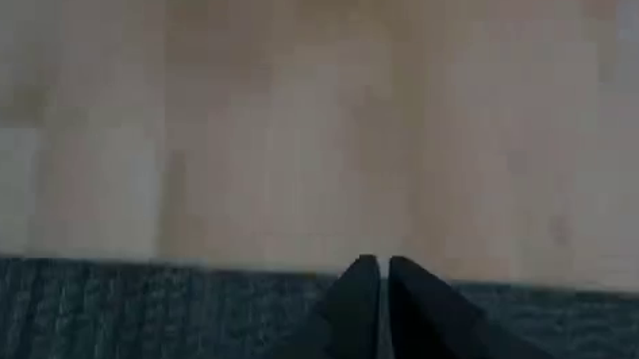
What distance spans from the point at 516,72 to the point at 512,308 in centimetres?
9.9

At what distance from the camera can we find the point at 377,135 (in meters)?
0.171

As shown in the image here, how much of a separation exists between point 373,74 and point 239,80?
0.054 meters

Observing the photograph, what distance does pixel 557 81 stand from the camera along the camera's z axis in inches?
7.25

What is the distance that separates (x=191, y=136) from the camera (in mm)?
167

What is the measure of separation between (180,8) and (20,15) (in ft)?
0.201

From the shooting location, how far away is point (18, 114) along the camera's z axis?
16.7cm

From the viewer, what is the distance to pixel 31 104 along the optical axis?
168 mm

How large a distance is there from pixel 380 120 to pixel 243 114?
0.053 meters

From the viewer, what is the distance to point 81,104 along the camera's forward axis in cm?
16.9

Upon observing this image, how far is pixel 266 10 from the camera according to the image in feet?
0.615

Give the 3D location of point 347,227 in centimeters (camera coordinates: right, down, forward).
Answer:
(1.1, 1.8, 15.9)

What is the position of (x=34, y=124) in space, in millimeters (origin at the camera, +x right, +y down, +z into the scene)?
(-104, -20, 166)

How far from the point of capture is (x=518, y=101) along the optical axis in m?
0.180

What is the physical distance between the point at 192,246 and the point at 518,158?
5.06 inches

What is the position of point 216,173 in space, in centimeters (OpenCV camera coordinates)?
(-3.7, -0.2, 16.3)

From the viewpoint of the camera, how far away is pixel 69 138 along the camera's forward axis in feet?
0.540
